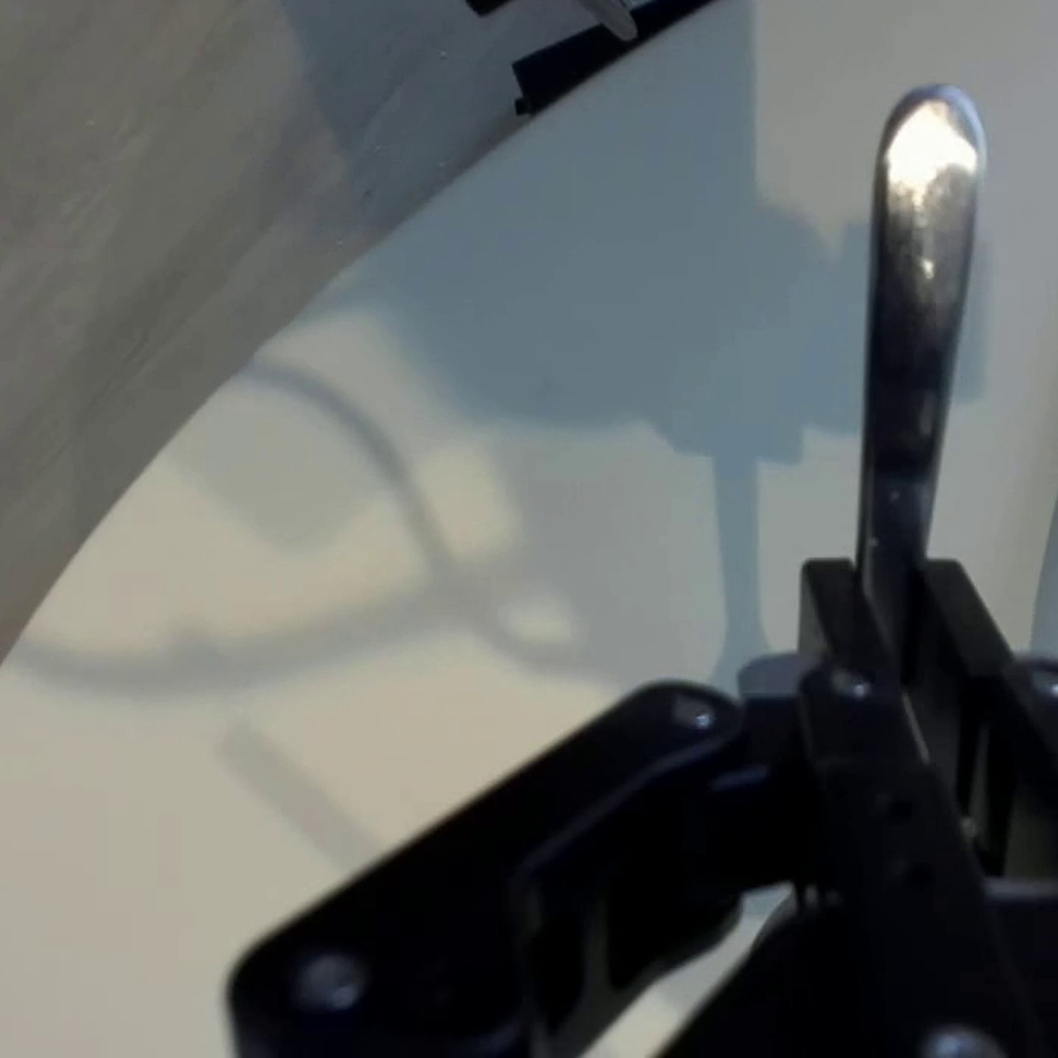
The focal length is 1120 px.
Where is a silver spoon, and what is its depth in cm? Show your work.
Position in the image: (921, 268)
Edges: (867, 361), (953, 372)
Apparent size = √((953 - 867)² + (372 - 361)²) = 87 px
Real size ≈ 1.2 cm
Distance = focal length · real size / apparent size = 1120 · 1.2 / 87 = 15.4 cm
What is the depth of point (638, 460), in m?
0.240
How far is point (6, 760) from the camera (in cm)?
28.8
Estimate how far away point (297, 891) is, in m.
0.282
